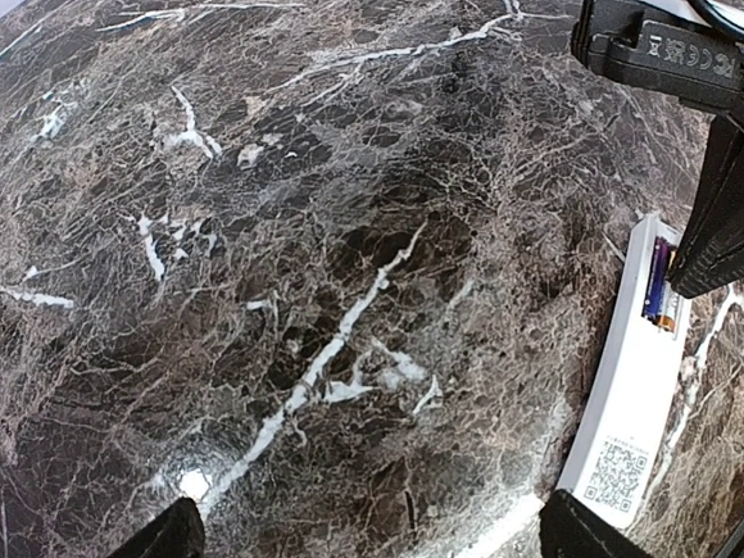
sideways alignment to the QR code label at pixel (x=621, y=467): 10.5 cm right
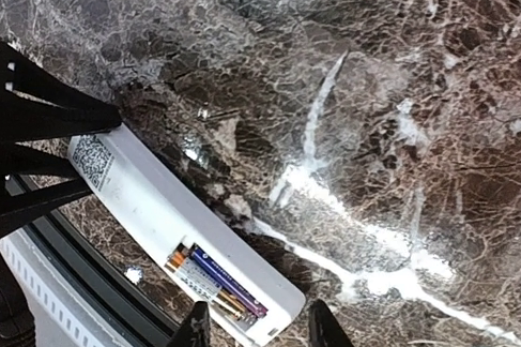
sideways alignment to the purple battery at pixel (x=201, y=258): 2.6 cm left
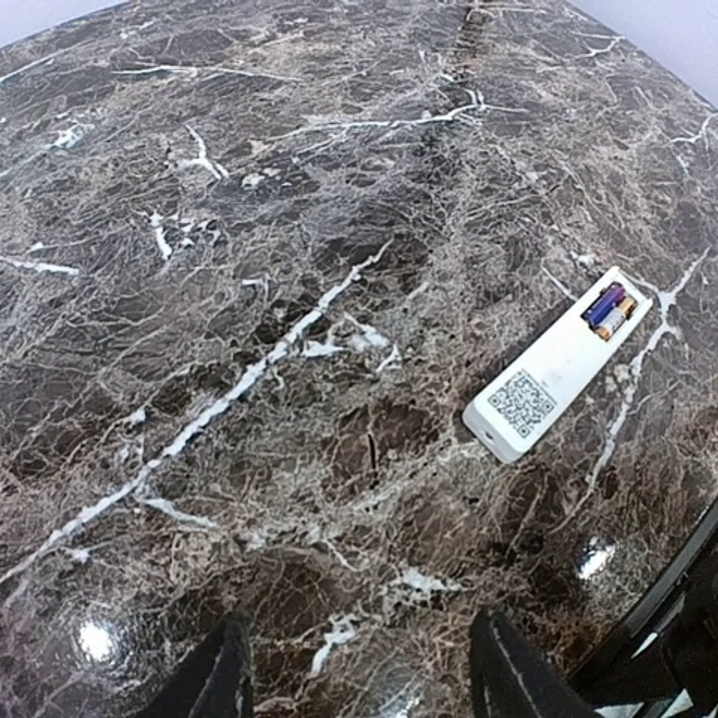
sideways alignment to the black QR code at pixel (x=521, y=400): 7.7 cm right
